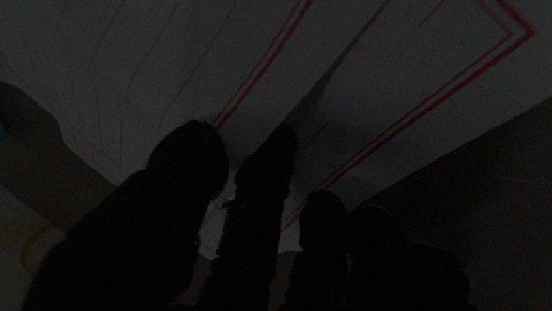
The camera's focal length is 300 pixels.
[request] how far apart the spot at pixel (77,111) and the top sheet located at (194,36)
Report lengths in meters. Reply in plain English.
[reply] The Euclidean distance from the spot at pixel (77,111) to the top sheet located at (194,36) measures 0.126 metres.
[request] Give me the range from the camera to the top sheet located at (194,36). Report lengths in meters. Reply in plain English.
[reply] The distance from the camera to the top sheet located at (194,36) is 0.109 metres.
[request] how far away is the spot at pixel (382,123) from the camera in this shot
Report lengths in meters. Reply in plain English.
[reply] In camera coordinates, the spot at pixel (382,123) has a depth of 0.096 metres.
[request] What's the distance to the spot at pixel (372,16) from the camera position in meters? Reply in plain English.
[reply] The spot at pixel (372,16) is at a depth of 0.079 metres.
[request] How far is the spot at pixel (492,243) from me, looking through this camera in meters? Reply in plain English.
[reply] In this image, the depth of the spot at pixel (492,243) is roughly 0.104 metres.
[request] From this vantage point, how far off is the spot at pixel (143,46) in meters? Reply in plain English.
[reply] The picture puts the spot at pixel (143,46) at a depth of 0.124 metres.
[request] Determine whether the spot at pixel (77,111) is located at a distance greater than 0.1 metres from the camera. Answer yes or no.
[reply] Yes.
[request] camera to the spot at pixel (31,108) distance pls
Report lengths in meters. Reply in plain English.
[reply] The range from the camera to the spot at pixel (31,108) is 0.227 metres.
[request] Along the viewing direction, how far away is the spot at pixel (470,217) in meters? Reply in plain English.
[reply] The spot at pixel (470,217) is at a depth of 0.102 metres.
